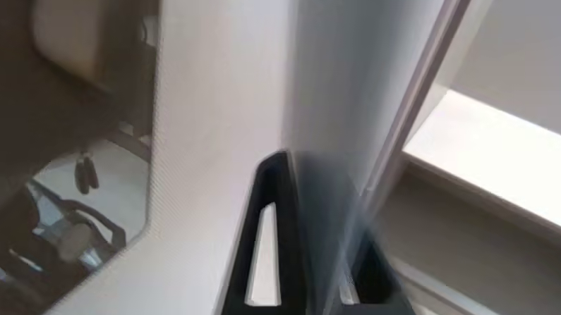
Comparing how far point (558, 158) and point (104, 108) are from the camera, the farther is point (558, 158).
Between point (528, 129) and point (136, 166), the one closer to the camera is point (136, 166).
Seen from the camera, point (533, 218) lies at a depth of 0.94 m.
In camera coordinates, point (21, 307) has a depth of 0.17 m.
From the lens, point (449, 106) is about 1.21 m away.
